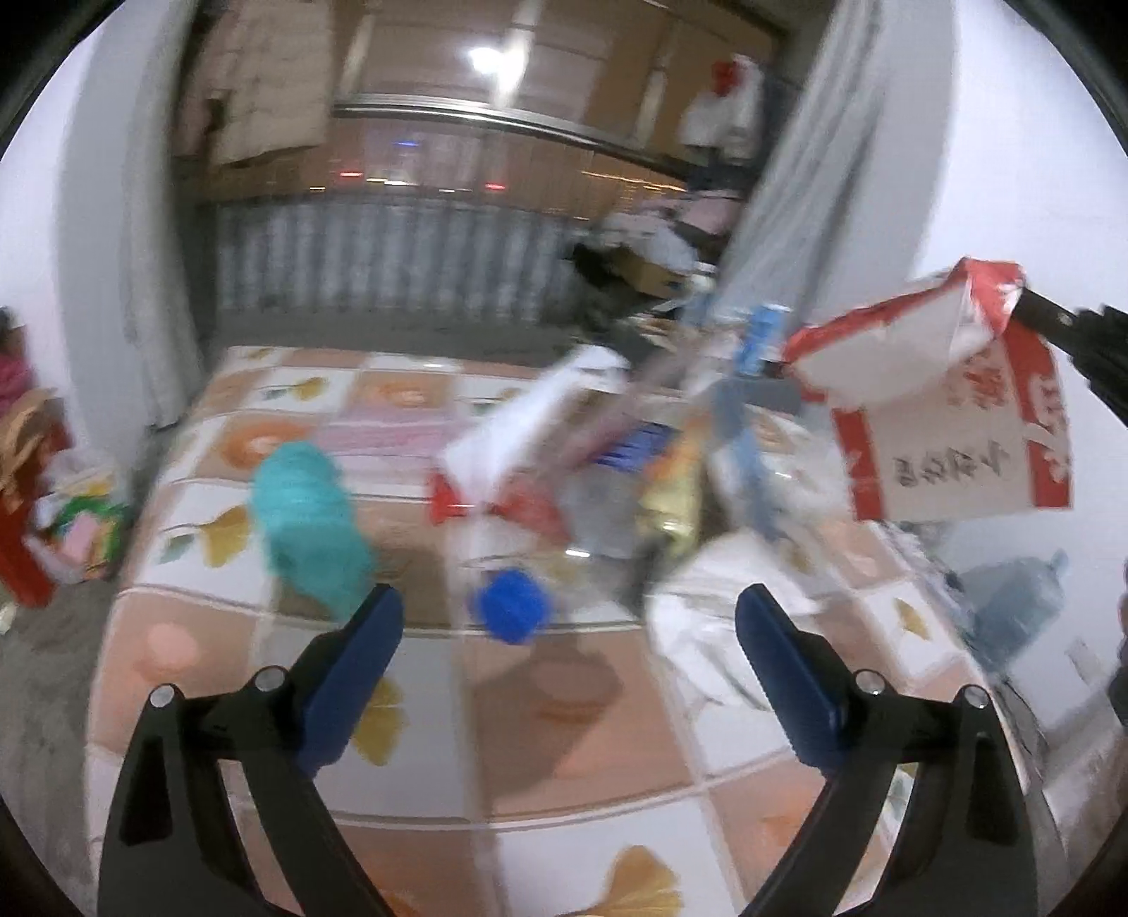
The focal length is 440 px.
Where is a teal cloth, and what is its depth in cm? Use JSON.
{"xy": [319, 549], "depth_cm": 15.2}
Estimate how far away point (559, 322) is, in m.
2.193
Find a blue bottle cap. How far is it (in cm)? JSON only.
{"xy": [515, 606], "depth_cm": 16.2}
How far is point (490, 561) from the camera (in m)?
0.230
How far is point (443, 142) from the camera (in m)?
1.489
